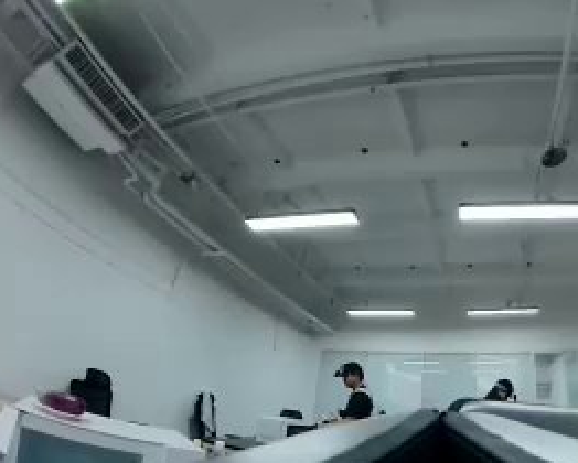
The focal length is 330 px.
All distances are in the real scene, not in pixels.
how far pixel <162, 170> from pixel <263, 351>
3.45 m.
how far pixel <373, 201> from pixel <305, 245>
1.97 m.
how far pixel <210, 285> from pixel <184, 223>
1.30 m.
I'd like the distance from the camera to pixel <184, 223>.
4.00 m.
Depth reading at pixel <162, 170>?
3.69 m.
